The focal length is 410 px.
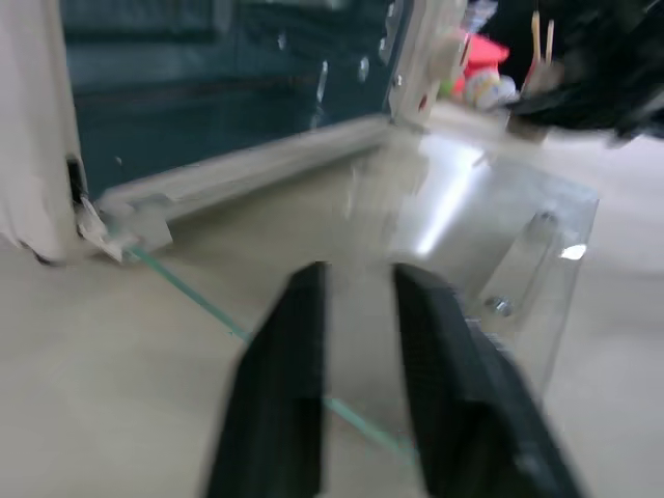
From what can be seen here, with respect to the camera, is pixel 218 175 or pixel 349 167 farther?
pixel 349 167

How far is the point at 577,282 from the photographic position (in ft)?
0.85

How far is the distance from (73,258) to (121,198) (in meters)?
0.04

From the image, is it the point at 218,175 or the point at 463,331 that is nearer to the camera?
the point at 463,331

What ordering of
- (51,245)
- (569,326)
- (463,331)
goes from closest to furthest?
(463,331) < (51,245) < (569,326)

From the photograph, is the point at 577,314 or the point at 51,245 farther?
the point at 577,314

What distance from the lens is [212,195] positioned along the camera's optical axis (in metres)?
0.20

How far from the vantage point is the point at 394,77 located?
1.164 feet

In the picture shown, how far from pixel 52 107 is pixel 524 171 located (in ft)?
1.28

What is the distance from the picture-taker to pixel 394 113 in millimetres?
363

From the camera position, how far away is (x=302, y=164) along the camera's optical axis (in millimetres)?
269

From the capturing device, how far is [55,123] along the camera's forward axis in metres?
0.14

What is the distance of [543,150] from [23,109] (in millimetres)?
490

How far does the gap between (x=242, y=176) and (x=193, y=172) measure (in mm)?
25

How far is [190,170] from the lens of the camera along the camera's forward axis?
20.2 cm

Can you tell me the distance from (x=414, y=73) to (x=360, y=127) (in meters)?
0.07

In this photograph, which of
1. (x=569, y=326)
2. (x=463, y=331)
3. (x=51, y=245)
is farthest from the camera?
(x=569, y=326)

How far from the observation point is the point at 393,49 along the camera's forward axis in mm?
346

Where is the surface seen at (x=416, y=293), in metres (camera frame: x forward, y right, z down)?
(0.082, 0.017, 0.008)

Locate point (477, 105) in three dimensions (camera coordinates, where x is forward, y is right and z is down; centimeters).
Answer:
(57.2, 20.5, -20.5)

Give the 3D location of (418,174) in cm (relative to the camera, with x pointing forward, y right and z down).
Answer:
(35.5, 7.5, -6.6)

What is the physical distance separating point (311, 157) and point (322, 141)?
2.2 cm

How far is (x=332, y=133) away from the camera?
311mm
